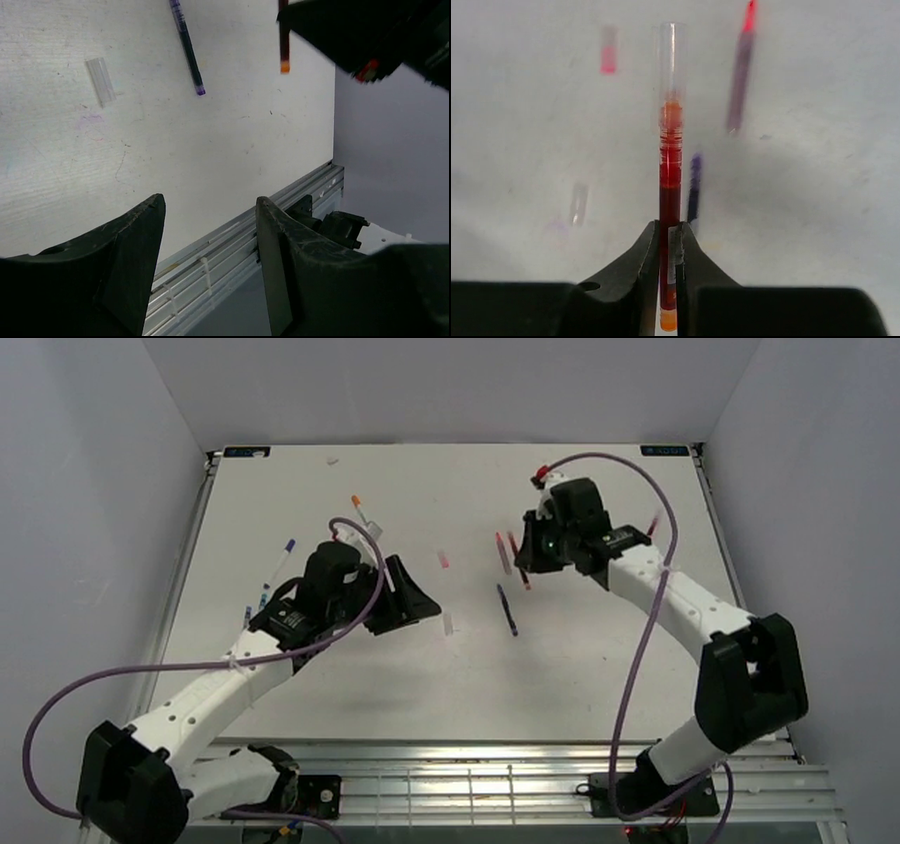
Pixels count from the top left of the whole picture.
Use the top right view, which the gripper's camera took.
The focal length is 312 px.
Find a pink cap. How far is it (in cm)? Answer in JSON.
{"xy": [609, 59], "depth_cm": 28.6}
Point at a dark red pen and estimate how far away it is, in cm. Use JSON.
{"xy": [669, 167], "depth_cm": 13.4}
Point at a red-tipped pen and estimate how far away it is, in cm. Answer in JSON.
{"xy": [740, 71], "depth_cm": 25.4}
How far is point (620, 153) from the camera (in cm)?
29.4
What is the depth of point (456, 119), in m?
0.348
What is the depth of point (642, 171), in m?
0.290
